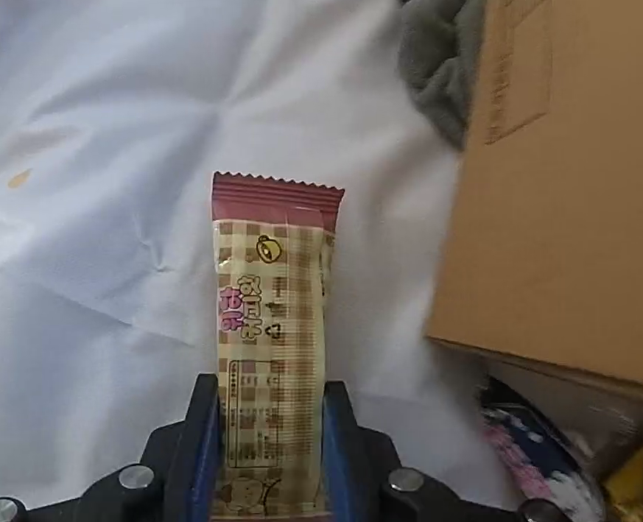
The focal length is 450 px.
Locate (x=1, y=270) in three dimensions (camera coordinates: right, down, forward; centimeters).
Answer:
(-9.4, 0.2, 11.0)

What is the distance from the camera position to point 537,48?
110mm

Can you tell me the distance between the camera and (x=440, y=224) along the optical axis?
15.1 cm

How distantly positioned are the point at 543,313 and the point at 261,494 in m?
0.08

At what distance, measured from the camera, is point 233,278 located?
0.12m

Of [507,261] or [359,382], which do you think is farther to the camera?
[359,382]

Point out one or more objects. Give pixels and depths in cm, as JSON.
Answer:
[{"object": "cardboard box", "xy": [598, 160], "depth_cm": 7.8}, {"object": "beige checked snack bar", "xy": [274, 322], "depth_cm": 11.7}]

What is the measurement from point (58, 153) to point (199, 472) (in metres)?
0.11

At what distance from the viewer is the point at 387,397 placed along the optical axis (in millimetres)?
130

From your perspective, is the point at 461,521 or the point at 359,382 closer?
the point at 461,521

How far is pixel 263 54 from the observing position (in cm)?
15.7

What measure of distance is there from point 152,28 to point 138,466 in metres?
0.15

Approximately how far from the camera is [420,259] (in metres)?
0.15

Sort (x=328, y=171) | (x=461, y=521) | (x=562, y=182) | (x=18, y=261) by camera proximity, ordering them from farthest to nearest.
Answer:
(x=328, y=171) > (x=18, y=261) > (x=562, y=182) > (x=461, y=521)

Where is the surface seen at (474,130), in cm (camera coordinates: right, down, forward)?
(5.2, -4.4, 14.3)

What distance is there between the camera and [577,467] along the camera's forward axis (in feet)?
0.37

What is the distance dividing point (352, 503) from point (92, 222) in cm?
10.5

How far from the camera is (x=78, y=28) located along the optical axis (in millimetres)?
145
